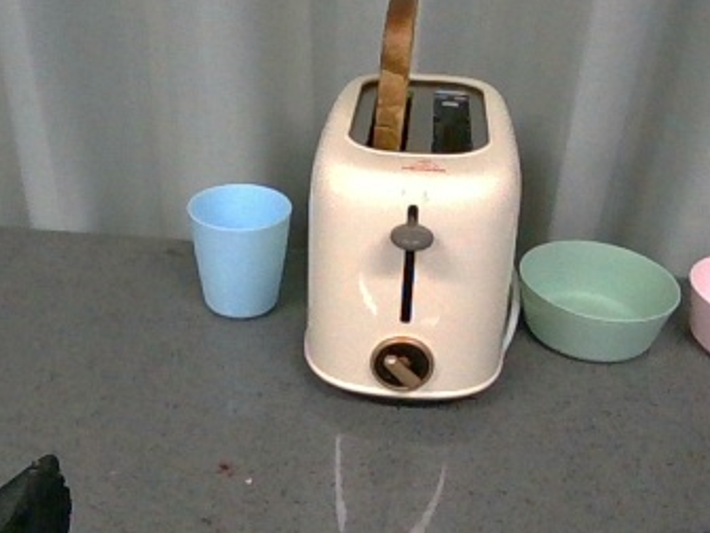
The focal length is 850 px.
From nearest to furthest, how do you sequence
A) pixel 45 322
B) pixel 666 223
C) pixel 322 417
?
pixel 322 417, pixel 45 322, pixel 666 223

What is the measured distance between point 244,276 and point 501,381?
203 mm

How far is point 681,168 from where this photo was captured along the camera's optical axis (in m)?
0.717

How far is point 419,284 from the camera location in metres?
0.504

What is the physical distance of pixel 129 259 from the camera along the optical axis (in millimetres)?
739

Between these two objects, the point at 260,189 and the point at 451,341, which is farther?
the point at 260,189

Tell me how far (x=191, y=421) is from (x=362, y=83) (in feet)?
0.940

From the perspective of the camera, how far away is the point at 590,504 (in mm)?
493

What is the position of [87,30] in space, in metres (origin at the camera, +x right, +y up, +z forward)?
(-0.219, 0.192, 0.693)

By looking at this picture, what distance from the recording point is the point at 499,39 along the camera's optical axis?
0.701m

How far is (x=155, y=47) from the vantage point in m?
0.696

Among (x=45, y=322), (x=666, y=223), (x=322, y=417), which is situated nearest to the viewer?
(x=322, y=417)

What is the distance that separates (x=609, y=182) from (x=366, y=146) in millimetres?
307

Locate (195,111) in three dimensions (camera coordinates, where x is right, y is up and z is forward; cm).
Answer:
(-13.2, 12.7, 70.0)

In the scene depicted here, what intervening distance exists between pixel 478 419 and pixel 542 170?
26.1 centimetres

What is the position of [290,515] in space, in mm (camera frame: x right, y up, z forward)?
(-37, -141, 473)

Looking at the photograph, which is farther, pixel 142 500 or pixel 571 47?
pixel 571 47

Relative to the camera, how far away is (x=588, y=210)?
0.737 m

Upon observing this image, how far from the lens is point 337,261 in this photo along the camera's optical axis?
509 mm

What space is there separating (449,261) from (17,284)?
0.385 meters

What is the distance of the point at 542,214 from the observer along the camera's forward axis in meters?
0.742

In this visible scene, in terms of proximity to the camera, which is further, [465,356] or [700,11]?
[700,11]

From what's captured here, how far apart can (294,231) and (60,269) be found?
20.5 cm
